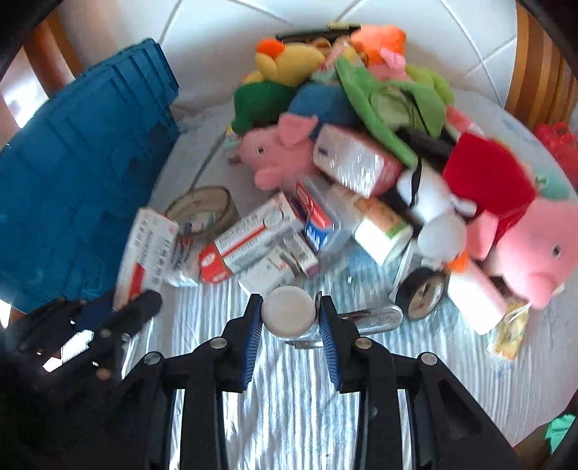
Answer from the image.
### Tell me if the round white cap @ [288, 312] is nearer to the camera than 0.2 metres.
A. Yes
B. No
A.

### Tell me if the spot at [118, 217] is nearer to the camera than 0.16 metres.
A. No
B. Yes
A.

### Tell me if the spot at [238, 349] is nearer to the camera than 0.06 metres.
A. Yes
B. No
B.

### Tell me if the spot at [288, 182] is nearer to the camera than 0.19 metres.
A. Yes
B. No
B.

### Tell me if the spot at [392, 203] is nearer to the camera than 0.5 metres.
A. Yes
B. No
A.

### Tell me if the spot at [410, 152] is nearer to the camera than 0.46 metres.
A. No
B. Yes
B.

